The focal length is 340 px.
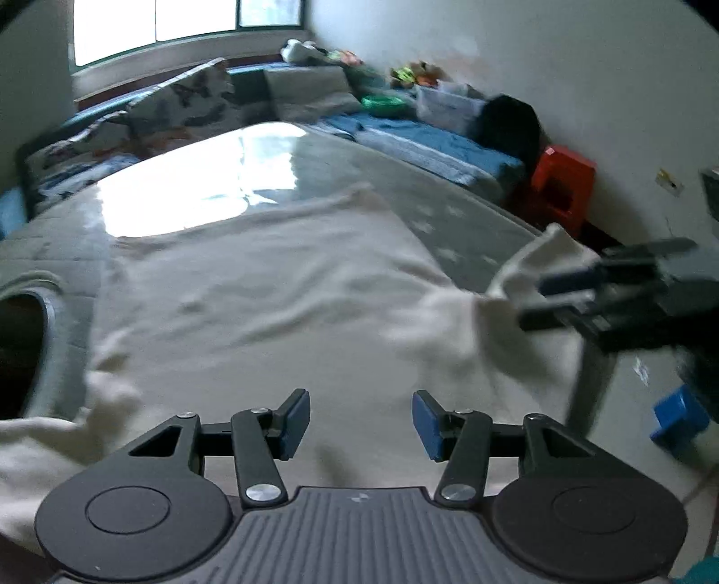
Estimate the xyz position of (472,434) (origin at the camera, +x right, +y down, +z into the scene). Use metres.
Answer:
(0.031, 0.034, 0.087)

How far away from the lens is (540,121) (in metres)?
1.527

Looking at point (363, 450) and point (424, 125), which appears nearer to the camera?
point (363, 450)

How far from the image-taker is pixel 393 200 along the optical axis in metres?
0.365

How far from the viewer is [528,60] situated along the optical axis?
1.337 metres

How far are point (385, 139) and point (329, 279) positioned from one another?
1.547m

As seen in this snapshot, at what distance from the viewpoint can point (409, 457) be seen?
16.2 centimetres

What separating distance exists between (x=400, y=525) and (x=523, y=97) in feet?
7.212

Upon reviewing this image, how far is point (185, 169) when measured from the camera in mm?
416

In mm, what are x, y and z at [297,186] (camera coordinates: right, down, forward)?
(-76, -154, 373)

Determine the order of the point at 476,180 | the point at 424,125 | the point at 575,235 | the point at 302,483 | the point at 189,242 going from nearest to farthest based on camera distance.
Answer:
the point at 302,483
the point at 189,242
the point at 476,180
the point at 575,235
the point at 424,125

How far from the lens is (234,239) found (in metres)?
0.289

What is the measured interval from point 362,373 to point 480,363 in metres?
0.075

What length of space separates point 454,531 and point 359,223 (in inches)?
11.78

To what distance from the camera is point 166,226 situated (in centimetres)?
30.6

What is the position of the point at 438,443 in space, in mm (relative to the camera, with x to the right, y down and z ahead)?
(24, 40, 98)

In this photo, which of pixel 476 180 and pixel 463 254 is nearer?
pixel 463 254

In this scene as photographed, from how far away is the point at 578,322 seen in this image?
0.170 metres

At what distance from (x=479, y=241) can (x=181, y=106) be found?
1785mm

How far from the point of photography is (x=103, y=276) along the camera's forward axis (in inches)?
9.78

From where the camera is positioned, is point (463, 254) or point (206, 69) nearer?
point (463, 254)

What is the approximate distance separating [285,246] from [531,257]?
234 millimetres

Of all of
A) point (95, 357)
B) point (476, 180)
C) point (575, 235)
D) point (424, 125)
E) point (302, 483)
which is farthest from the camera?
point (424, 125)
